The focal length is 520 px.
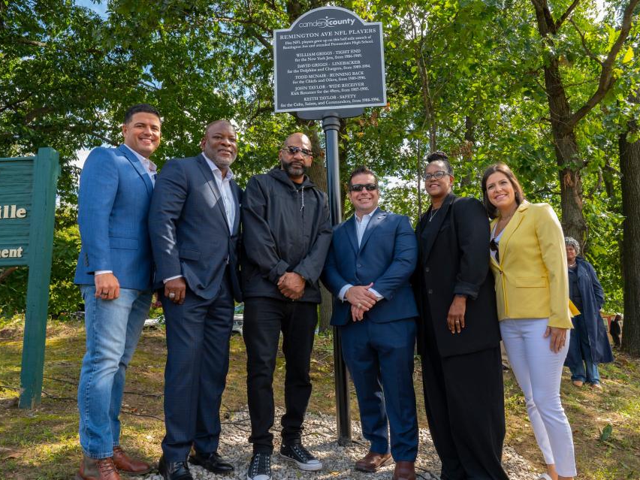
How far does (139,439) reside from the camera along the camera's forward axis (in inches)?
160

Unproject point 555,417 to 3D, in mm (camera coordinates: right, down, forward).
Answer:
(1571, 1182, 3440)

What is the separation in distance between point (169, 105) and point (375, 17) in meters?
6.22

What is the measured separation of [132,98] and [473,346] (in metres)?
11.0

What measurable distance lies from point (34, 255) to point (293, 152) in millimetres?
2566

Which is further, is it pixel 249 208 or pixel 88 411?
pixel 249 208

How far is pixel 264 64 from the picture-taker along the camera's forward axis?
1068 centimetres

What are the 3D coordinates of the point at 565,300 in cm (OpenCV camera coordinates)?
(162, 40, 340)

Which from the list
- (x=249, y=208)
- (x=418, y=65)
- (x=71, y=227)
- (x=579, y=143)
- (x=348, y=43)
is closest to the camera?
(x=249, y=208)

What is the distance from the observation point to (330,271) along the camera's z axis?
411 cm

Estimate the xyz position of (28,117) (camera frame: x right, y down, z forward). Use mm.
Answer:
(-7125, -2992, 12849)

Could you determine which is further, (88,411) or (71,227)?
(71,227)

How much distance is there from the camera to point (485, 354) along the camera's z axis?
11.5 feet

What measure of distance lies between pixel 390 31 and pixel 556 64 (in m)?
4.31

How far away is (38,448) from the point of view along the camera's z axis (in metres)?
3.76

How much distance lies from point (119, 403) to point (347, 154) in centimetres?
992

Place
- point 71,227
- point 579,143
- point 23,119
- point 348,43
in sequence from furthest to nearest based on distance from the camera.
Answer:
point 71,227
point 23,119
point 579,143
point 348,43

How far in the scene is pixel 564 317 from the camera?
3.36 metres

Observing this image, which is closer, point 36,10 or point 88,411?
point 88,411

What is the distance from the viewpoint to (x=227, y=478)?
362cm

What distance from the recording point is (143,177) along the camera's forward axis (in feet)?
12.0

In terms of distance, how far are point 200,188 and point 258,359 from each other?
1275mm

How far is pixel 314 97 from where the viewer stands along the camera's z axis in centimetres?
468
